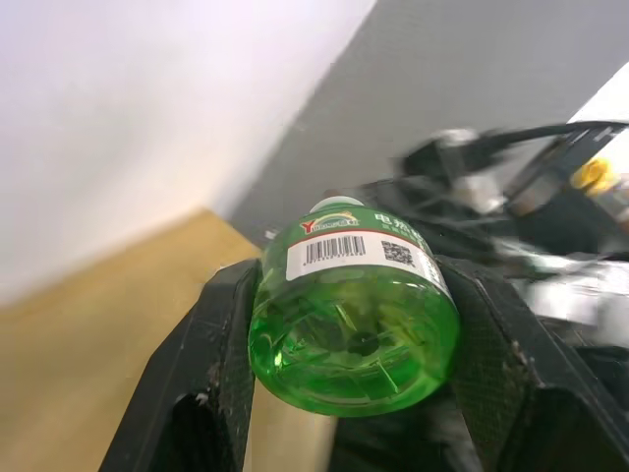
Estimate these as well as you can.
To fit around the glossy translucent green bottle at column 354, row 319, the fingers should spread 4.2cm.
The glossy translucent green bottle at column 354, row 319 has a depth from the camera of 7.7cm.
